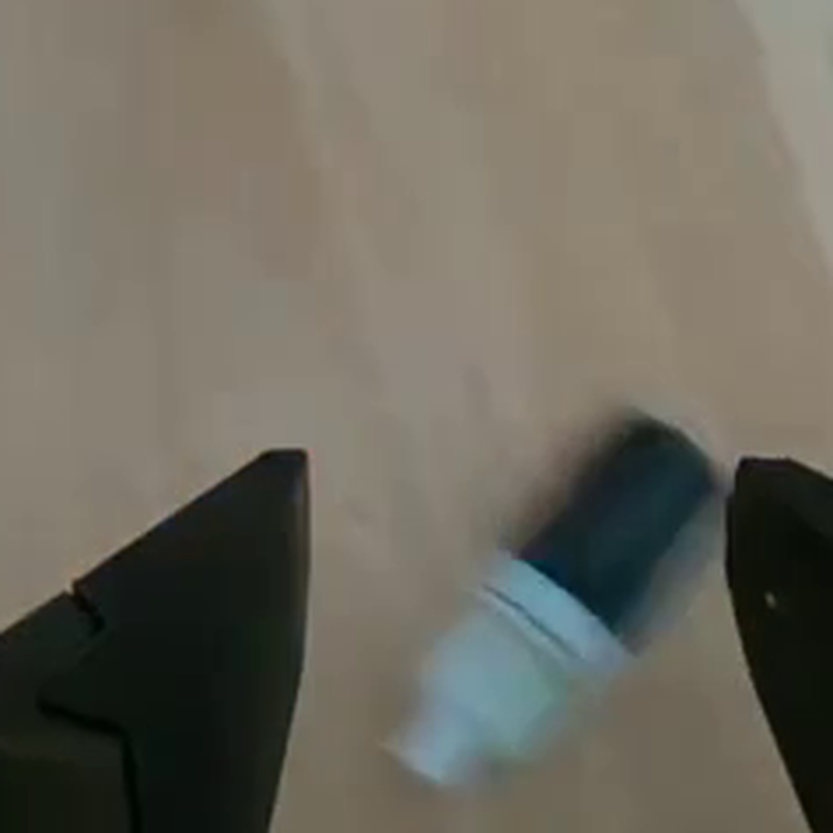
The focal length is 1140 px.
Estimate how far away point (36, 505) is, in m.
0.141
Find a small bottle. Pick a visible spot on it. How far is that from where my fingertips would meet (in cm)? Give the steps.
Where the fingertips would meet: at (515, 493), depth: about 10.9 cm
Small bottle: at (575, 593), depth: about 13.7 cm
Ahead = object depth - fingertip depth = 13.7 - 10.9 = 2.8 cm
Right of the fingertips: about 1.0 cm
Down from the fingertips: about 1.7 cm
Distance = sqrt(ahead^2 + right^2 + down^2) = sqrt(2.8^2 + 1.0^2 + 1.7^2) = 3.4 cm
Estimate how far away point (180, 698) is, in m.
0.067
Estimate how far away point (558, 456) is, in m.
0.149
